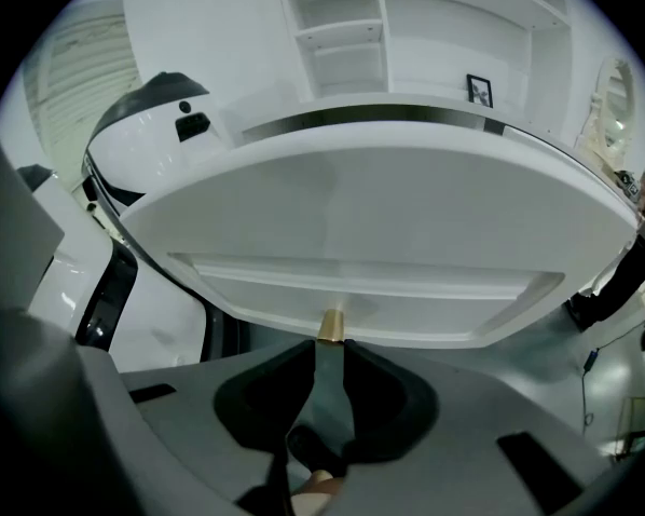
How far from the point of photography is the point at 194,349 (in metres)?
0.510

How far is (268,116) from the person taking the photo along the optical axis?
21.2 cm

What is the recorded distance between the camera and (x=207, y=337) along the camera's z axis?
594 millimetres

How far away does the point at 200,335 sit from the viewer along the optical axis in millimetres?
559

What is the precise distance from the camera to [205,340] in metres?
0.581

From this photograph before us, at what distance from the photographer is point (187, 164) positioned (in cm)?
44.4

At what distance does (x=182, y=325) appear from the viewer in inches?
20.28

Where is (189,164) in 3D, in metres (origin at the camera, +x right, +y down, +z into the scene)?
(-0.477, -0.333, 0.451)

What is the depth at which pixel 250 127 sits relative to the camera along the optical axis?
22.7 centimetres

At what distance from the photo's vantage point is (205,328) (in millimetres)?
599
